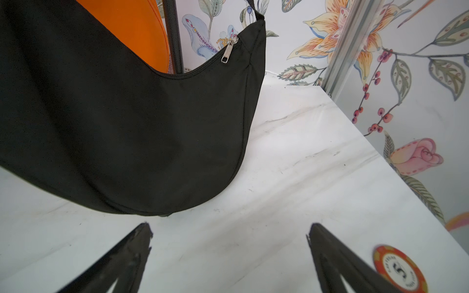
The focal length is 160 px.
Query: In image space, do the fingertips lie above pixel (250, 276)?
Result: yes
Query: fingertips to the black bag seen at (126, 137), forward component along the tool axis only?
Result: 5.8 centimetres
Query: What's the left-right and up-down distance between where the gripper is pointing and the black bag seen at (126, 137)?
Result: 8.6 centimetres to the left, 2.9 centimetres up
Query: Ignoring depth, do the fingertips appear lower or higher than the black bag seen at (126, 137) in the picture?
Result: lower
